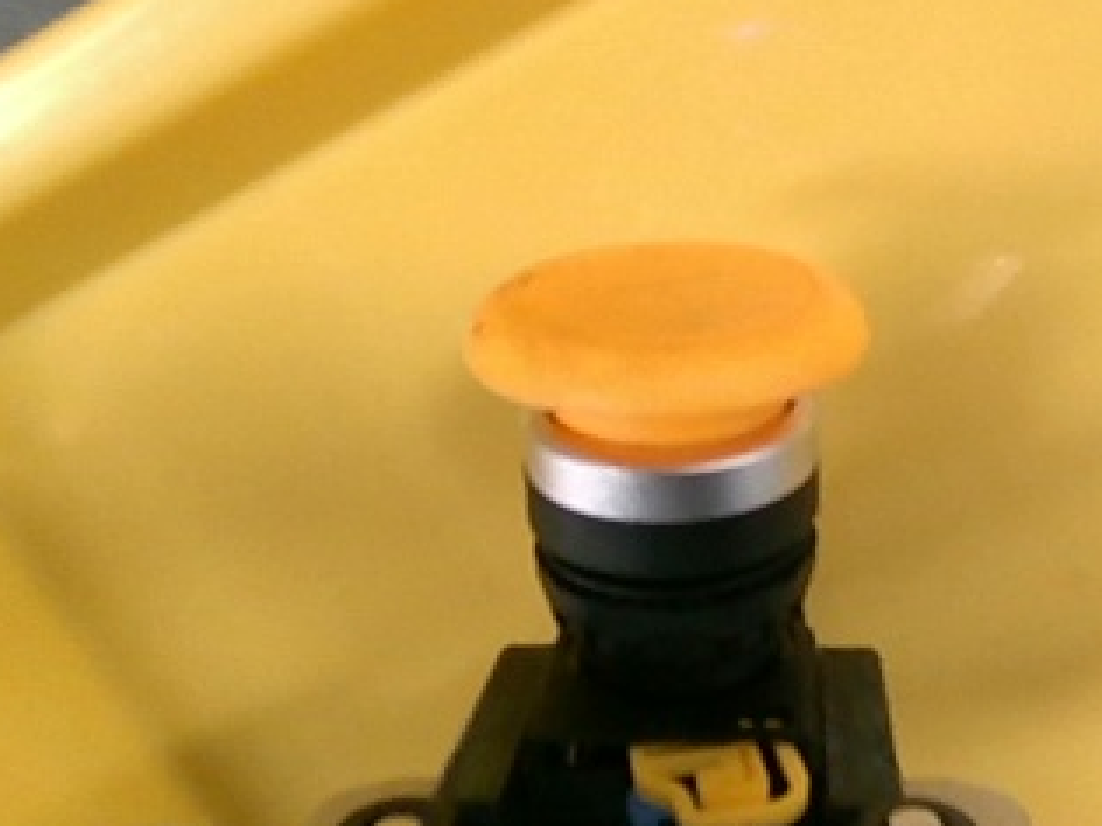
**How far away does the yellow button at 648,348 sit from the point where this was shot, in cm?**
12.6

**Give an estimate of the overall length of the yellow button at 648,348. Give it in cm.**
3.8

